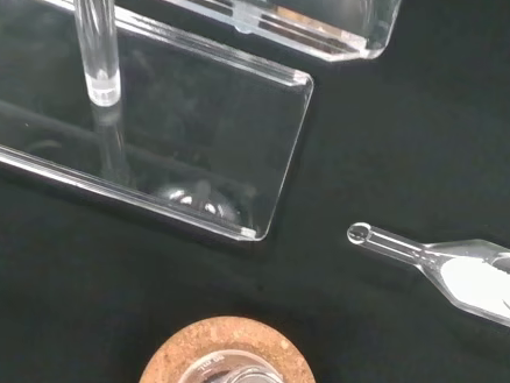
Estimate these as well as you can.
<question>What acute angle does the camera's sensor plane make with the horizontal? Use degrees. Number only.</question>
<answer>19</answer>
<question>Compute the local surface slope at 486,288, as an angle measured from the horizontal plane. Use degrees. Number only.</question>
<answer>8</answer>
